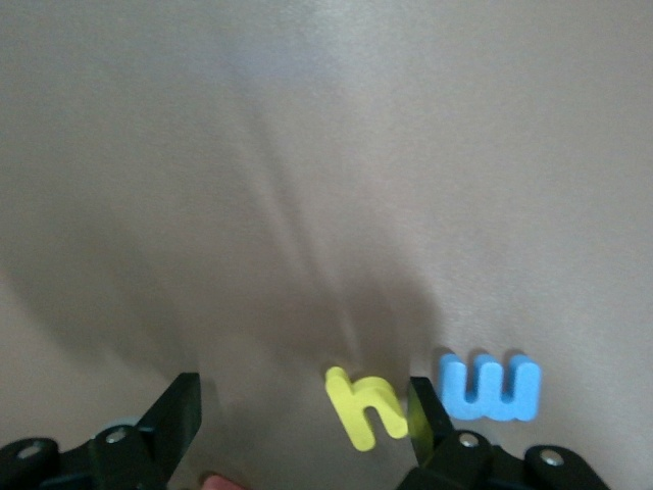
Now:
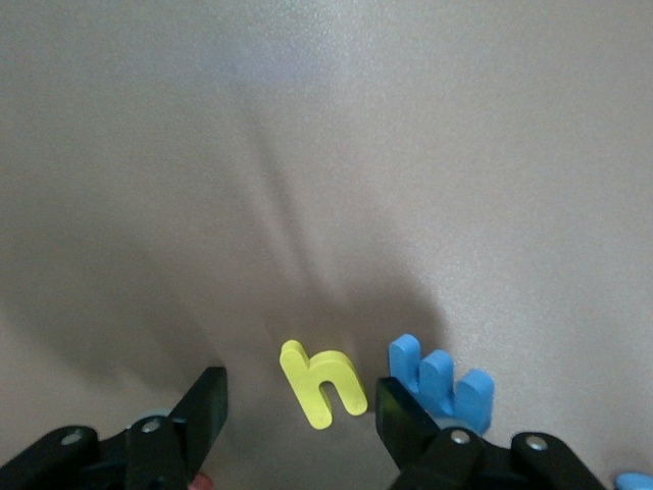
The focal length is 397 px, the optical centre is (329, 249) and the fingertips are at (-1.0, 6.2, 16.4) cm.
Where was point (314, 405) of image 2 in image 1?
[357, 428]
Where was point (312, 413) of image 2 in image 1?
[356, 436]
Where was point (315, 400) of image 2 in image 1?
[359, 424]
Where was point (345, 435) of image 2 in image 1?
[386, 456]
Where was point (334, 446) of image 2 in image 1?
[375, 467]
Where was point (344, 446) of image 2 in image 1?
[384, 466]
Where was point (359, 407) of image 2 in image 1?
[400, 431]
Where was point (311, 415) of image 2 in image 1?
[355, 438]
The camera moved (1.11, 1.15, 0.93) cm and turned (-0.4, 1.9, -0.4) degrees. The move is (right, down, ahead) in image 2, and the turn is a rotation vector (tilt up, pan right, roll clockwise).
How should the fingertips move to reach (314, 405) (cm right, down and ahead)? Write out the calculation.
In image 1: (357, 428)
Lens distortion: small
Corrected for the turn = (357, 428) rotated by (0.4, -1.9, 0.4) degrees = (342, 425)
Disparity in x = 342 - 314 = 28 px
Pixels from centre = 342 - 329 = 13 px
Depth = (focal length × move right - pixels from centre × move ahead) / disparity = (397 × 1.11 - 13 × 0.93) / 28 = (440.67 - 12.09) / 28 = 428.58 / 28 = 15.3 cm
Right of the camera = (x - centre x) × depth / focal length = (314 - 329) × 15.3 / 397 = -0.6 cm
Down from the camera = (y - centre y) × depth / focal length = (405 - 249) × 15.3 / 397 = 6.0 cm
From the fingertips = (right, down, depth) - fingertips = (-0.6, 6.0, 15.3) - (-1.0, 6.2, 16.4) = (0.4, -0.2, -1.1) cm
Would closing now pinch that exact spot? yes
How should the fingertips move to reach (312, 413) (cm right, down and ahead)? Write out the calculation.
In image 1: (356, 436)
Lens distortion: small
Corrected for the turn = (356, 436) rotated by (0.4, -1.9, 0.4) degrees = (341, 432)
Disparity in x = 341 - 312 = 29 px
Pixels from centre = 341 - 329 = 12 px
Depth = (focal length × move right - pixels from centre × move ahead) / disparity = (397 × 1.11 - 12 × 0.93) / 29 = (440.67 - 11.16) / 29 = 429.51 / 29 = 14.8 cm
Right of the camera = (x - centre x) × depth / focal length = (312 - 329) × 14.8 / 397 = -0.6 cm
Down from the camera = (y - centre y) × depth / focal length = (413 - 249) × 14.8 / 397 = 6.1 cm
From the fingertips = (right, down, depth) - fingertips = (-0.6, 6.1, 14.8) - (-1.0, 6.2, 16.4) = (0.4, -0.1, -1.6) cm
Would closing now pinch that exact spot? yes
